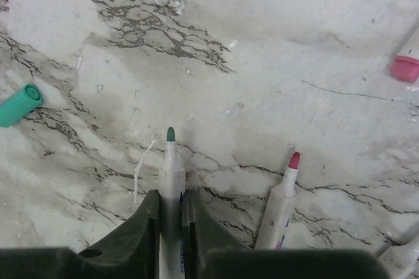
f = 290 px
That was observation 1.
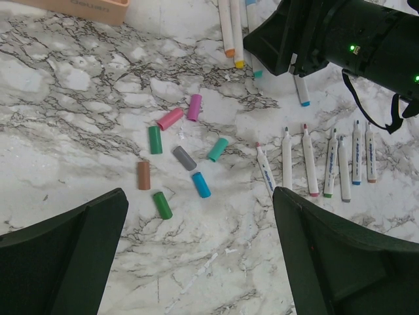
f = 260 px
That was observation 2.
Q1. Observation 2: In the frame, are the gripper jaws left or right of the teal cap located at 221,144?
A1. left

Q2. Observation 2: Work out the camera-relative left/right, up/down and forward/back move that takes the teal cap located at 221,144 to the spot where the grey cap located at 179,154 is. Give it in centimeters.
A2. 4.9 to the left, 1.3 down, 2.3 back

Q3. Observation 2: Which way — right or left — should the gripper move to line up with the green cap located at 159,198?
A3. left

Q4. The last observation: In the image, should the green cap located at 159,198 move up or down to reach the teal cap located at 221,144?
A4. up

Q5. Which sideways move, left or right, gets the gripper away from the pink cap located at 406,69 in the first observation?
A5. left

